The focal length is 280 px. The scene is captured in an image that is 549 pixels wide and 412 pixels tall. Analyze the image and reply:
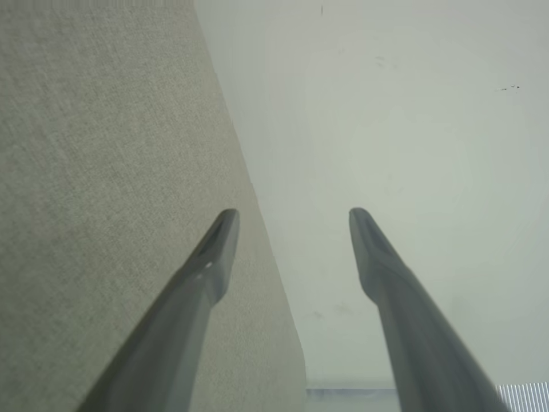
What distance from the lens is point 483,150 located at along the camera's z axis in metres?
0.574

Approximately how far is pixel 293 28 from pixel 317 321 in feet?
2.828

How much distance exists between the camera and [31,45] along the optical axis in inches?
5.57

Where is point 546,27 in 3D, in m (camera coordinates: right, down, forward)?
(0.506, -0.334, 0.435)

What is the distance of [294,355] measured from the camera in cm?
55.1

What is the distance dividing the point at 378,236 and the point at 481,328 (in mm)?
1115

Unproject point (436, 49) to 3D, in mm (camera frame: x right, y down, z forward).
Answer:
(306, -299, 486)

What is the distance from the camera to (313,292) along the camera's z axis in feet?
2.889

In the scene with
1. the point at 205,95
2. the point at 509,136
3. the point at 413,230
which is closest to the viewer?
the point at 205,95

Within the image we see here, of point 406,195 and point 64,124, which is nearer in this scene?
point 64,124

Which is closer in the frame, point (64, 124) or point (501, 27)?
point (64, 124)

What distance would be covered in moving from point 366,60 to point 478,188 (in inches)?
16.23

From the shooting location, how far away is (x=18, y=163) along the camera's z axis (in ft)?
0.441

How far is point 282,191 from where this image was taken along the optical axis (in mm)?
697

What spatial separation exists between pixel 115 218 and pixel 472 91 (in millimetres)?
647

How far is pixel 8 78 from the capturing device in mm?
132

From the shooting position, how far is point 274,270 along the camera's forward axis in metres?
0.489

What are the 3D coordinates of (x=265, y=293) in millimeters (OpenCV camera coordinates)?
(-13, 131, 427)

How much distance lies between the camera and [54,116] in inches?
5.94

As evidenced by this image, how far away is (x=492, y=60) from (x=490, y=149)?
19.2 centimetres

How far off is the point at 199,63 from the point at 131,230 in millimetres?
217

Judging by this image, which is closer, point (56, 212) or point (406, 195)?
point (56, 212)

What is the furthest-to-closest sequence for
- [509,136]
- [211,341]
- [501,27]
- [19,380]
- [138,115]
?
[509,136] > [501,27] > [211,341] > [138,115] > [19,380]
